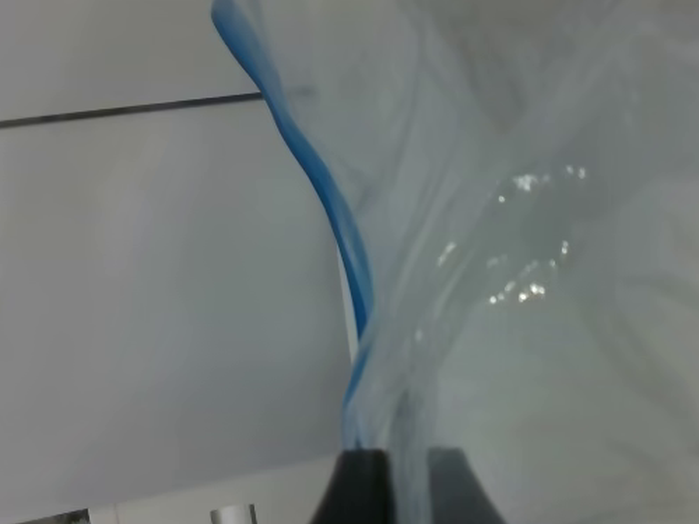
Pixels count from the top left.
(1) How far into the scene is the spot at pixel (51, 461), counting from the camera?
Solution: about 50.4 centimetres
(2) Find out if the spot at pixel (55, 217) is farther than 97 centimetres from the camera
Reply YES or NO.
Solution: NO
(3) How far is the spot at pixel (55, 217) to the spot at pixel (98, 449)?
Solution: about 14.4 centimetres
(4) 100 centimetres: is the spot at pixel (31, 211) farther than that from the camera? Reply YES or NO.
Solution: NO
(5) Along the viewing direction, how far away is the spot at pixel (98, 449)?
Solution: about 51.0 centimetres
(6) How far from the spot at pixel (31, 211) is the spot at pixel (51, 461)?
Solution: about 15.1 centimetres
